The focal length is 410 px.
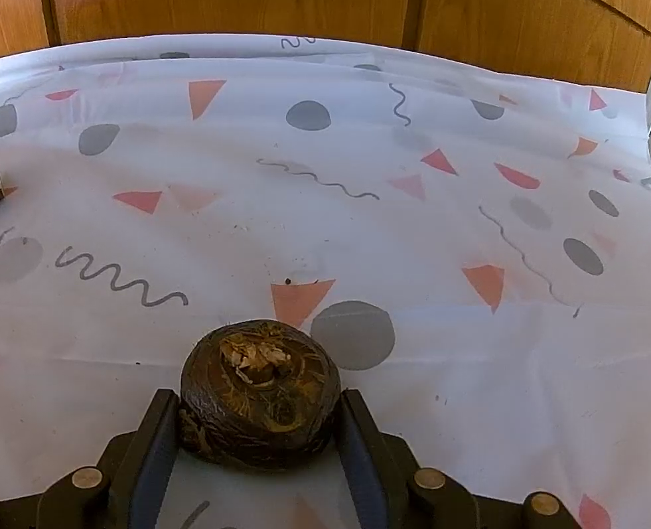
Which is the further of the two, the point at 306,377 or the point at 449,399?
the point at 449,399

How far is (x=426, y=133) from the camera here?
0.27 meters

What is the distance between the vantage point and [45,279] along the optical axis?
14.2 cm

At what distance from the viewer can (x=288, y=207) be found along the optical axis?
19.6cm

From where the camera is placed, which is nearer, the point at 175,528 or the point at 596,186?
the point at 175,528

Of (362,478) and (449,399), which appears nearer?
(362,478)

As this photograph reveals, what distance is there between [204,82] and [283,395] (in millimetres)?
222

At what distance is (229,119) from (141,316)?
163mm

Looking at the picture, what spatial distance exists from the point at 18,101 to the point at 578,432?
1.272 feet

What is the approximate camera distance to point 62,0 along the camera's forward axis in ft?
0.97

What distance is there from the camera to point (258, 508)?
0.10 meters

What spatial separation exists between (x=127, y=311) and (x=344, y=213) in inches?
4.34

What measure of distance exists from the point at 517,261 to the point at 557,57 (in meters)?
0.37

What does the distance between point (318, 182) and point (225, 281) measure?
0.09 meters

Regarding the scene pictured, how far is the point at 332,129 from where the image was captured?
0.26 m

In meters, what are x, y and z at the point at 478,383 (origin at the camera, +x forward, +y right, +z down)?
(0.137, 0.057, 0.042)

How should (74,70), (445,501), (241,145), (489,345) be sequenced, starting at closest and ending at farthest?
(445,501) → (489,345) → (241,145) → (74,70)

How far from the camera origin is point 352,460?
98 millimetres

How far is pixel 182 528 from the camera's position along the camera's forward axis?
8.7 cm

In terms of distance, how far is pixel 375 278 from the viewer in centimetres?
16.9

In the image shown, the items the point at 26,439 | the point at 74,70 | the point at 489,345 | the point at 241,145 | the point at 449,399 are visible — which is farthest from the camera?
the point at 74,70

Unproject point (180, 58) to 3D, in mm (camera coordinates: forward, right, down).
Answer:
(349, -135, -207)

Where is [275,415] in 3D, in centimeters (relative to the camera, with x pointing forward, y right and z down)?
(9.8, -1.2, 3.8)
